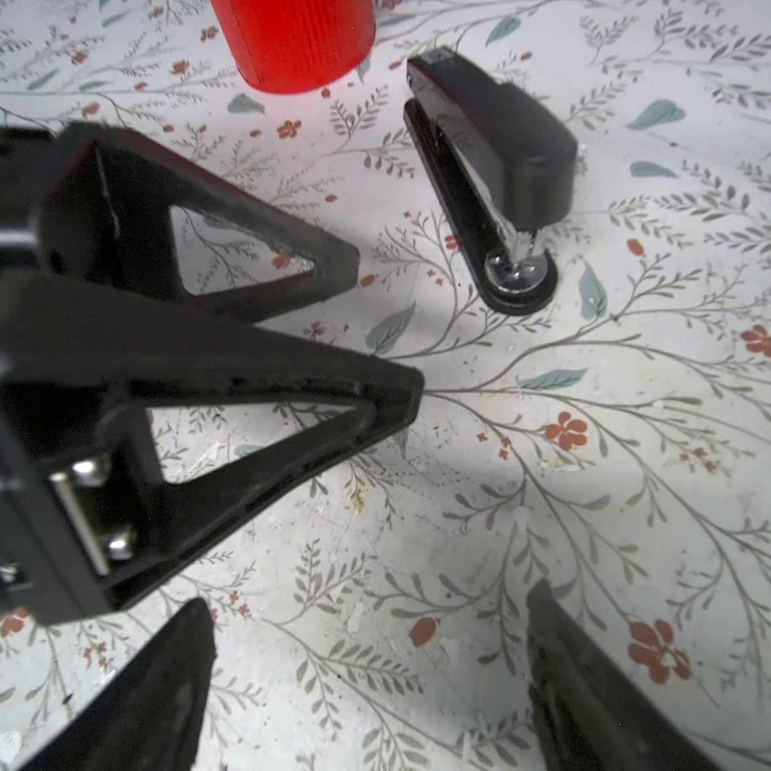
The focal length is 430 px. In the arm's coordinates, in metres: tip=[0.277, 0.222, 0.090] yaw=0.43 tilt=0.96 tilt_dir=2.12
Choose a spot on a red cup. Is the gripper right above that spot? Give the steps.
Red cup: at (297, 44)
Spot straight below the gripper: (401, 618)
Gap right in the picture ≈ -0.045 m
Gap up in the picture ≈ 0.290 m
Picture right, in the arm's axes = (cos(yaw), sin(yaw)) = (cos(0.43), sin(0.43)) = (0.909, 0.417)
Picture up, in the arm's axes = (-sin(yaw), cos(yaw)) = (-0.417, 0.909)
Move = gap right · picture right + gap up · picture up = -0.045 · (0.909, 0.417) + 0.290 · (-0.417, 0.909) = (-0.162, 0.245) m
New position = tip + move = (0.277, 0.222) + (-0.162, 0.245) = (0.115, 0.467) m
Distance to move = √((-0.162)² + 0.245²) = 0.294 m
Lined up (within 0.02 m)? 0.294 ≥ 0.02, so no
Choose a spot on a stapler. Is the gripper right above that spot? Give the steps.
Stapler: at (477, 124)
Spot straight below the gripper: (401, 618)
Gap right in the picture ≈ 0.045 m
Gap up in the picture ≈ 0.163 m
Picture right, in the arm's axes = (cos(yaw), sin(yaw)) = (cos(0.43), sin(0.43)) = (0.909, 0.417)
Picture up, in the arm's axes = (-sin(yaw), cos(yaw)) = (-0.417, 0.909)
Move = gap right · picture right + gap up · picture up = 0.045 · (0.909, 0.417) + 0.163 · (-0.417, 0.909) = (-0.027, 0.167) m
New position = tip + move = (0.277, 0.222) + (-0.027, 0.167) = (0.250, 0.389) m
Distance to move = √((-0.027)² + 0.167²) = 0.169 m
Lined up (within 0.02 m)? 0.169 ≥ 0.02, so no
